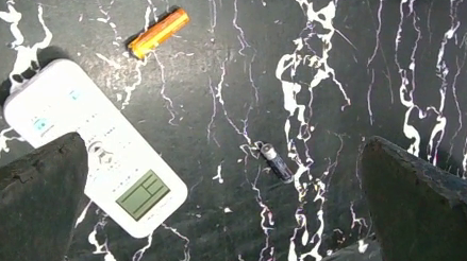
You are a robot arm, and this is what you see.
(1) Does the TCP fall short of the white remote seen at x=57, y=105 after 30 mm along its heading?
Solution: yes
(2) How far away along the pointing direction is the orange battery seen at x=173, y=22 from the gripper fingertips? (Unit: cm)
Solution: approx. 13.8 cm
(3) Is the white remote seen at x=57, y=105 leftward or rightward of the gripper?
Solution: left
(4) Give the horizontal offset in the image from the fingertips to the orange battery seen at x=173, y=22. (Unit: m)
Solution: left by 0.033 m
